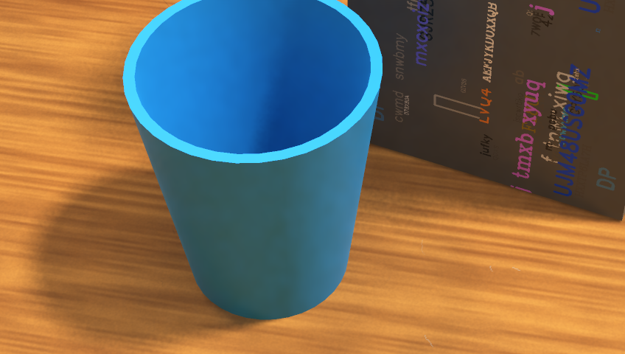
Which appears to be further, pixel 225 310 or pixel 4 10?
pixel 4 10

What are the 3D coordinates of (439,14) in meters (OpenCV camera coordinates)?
(0.035, -0.045, 0.397)

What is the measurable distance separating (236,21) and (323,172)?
0.059 meters

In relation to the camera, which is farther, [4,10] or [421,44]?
[4,10]

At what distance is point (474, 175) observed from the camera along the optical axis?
0.440 metres

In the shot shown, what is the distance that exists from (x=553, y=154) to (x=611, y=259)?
0.035 meters

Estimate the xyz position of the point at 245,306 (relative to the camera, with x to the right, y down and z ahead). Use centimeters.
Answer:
(-1.9, 3.6, 40.1)

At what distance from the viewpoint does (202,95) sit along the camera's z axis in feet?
1.312

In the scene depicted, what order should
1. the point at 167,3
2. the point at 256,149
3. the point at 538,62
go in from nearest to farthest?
the point at 538,62 → the point at 256,149 → the point at 167,3

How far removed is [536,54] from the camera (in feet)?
1.288

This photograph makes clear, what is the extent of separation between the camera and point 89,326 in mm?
407

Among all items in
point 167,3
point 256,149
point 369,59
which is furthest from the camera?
point 167,3

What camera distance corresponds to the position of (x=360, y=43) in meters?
0.372

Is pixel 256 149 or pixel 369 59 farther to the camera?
pixel 256 149

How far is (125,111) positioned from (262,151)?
0.210 feet

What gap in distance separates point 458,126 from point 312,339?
0.259ft

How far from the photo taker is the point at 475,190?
1.430 feet

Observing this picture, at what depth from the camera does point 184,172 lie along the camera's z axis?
1.161 ft

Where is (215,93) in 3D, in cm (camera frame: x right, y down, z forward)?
(-2.7, -2.4, 40.2)

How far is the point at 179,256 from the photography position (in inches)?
16.64

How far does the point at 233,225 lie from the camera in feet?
1.201

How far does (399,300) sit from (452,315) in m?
0.016

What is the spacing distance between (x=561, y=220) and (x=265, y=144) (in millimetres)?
91
